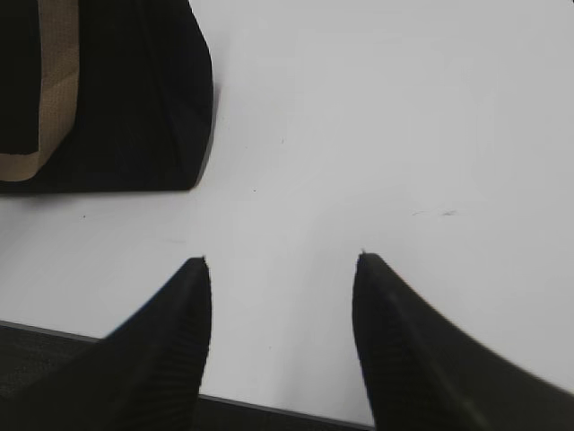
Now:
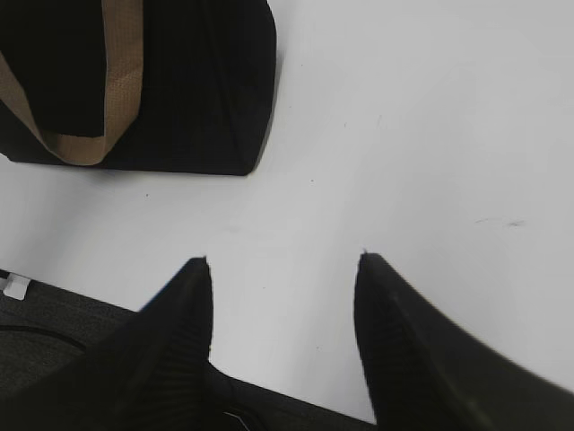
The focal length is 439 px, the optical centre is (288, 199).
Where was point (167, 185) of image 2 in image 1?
[106, 206]
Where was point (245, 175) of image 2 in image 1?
[187, 190]
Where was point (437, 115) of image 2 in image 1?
[365, 127]
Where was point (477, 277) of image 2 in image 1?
[420, 263]
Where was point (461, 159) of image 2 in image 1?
[392, 162]
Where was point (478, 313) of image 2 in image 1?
[425, 296]
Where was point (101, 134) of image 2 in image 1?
[35, 149]
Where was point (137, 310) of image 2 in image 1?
[73, 332]
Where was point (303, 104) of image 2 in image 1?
[241, 125]
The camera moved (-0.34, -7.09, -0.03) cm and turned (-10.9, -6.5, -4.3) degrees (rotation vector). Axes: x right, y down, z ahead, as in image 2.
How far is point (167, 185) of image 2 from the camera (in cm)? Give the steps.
Same point in image 1: (106, 206)
Lens distortion: small
With the camera's turn undone = (106, 206) rotated by (10.9, 6.5, 4.3) degrees = (163, 111)
Disparity in y = 111 − 185 = -74 px
Pixels from centre = 111 − 199 = -88 px
Depth = (focal length × move down − pixels from centre × move ahead) / disparity = (439 × (-7.09) − (-88) × (-0.03)) / (-74) = (-3112.51 − 2.64) / (-74) = -3115.15 / (-74) = 42.1 cm
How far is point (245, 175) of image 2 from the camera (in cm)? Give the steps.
Same point in image 1: (187, 190)
Lens distortion: small
With the camera's turn undone = (187, 190) rotated by (10.9, 6.5, 4.3) degrees = (241, 100)
Disparity in y = 100 − 175 = -75 px
Pixels from centre = 100 − 199 = -99 px
Depth = (focal length × move down − pixels from centre × move ahead) / disparity = (439 × (-7.09) − (-99) × (-0.03)) / (-75) = (-3112.51 − 2.97) / (-75) = -3115.48 / (-75) = 41.5 cm
